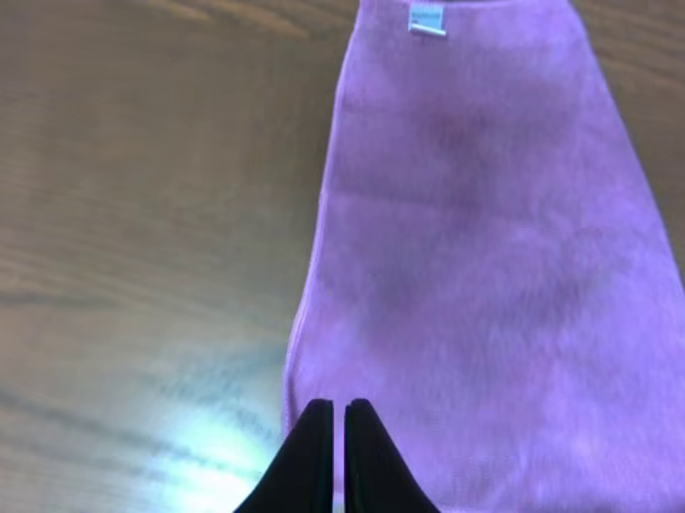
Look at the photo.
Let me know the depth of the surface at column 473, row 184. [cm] 27.5 centimeters.
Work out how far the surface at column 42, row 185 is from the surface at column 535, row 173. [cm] Roughly 29.0 centimeters in a straight line.
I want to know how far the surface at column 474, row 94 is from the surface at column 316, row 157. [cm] I'd say 10.4 centimeters.
